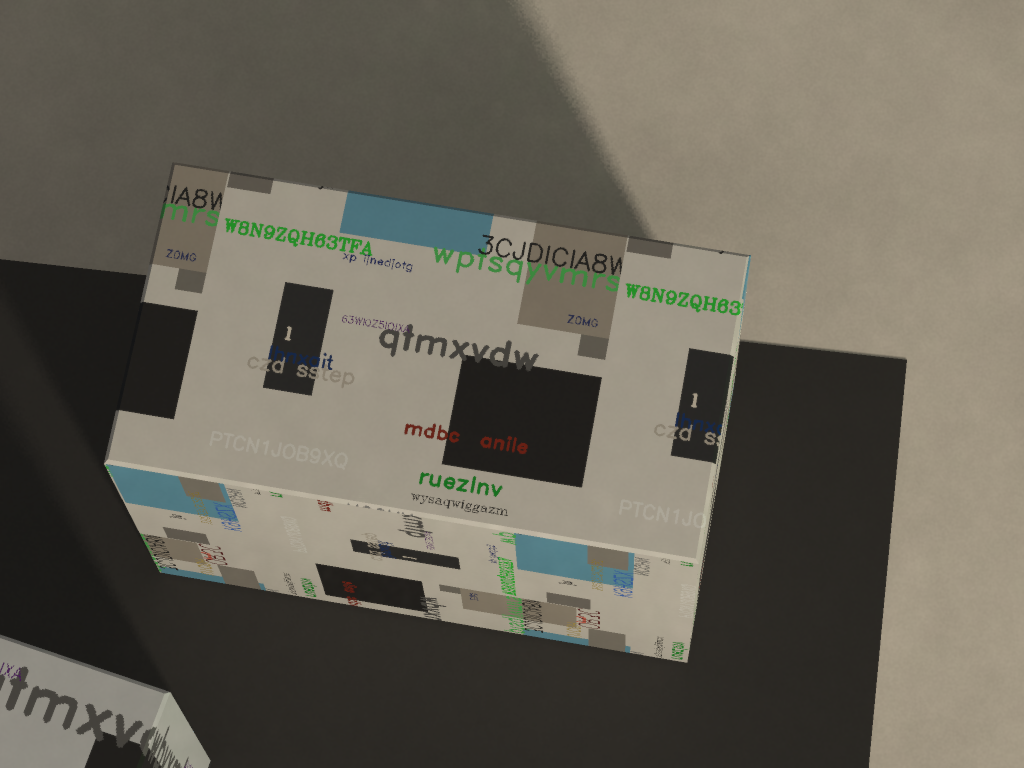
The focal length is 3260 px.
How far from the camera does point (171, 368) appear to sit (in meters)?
0.657

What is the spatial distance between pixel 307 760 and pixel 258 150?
14.6cm

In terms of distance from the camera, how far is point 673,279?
660 mm

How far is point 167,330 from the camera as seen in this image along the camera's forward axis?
659 mm

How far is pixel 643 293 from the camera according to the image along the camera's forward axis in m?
0.659

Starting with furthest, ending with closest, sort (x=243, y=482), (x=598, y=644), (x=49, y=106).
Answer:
(x=49, y=106)
(x=598, y=644)
(x=243, y=482)

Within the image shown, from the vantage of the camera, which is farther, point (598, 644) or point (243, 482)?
point (598, 644)

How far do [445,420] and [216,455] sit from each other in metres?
0.046

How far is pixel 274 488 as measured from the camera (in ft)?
2.129

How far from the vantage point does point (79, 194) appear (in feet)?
2.511

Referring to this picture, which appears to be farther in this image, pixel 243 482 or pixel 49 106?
pixel 49 106

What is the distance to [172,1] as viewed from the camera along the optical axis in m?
0.780

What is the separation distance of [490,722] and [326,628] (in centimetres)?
4.3

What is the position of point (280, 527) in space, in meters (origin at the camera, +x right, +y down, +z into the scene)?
(-0.048, 0.030, 0.676)

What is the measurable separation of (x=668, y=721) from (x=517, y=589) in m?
0.057

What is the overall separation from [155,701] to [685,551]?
11.0cm

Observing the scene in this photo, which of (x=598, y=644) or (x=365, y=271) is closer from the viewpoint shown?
(x=365, y=271)

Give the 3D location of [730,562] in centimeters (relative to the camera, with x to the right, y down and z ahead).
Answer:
(4.9, 4.0, 73.4)

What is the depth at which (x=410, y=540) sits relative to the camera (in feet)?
2.186

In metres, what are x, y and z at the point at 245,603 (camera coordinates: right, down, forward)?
(-0.060, 0.049, 0.734)

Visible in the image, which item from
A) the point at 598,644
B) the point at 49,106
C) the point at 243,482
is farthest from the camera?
the point at 49,106

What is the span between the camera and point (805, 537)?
735 millimetres
